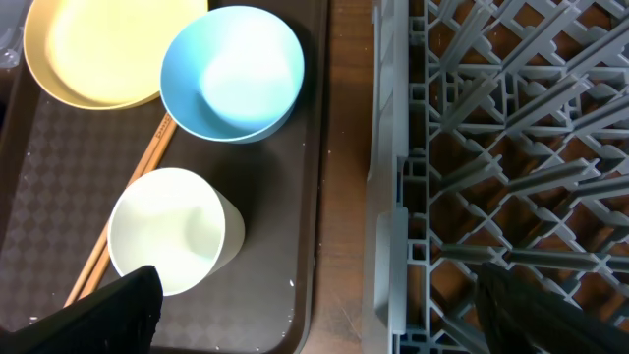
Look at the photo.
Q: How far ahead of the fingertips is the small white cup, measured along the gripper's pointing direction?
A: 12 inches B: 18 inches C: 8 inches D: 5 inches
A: D
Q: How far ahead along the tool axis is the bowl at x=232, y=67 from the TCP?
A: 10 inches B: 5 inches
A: A
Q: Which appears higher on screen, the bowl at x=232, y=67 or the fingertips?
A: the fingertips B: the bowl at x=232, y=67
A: B
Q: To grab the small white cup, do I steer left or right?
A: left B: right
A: A
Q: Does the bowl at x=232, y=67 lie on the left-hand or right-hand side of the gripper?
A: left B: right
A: A
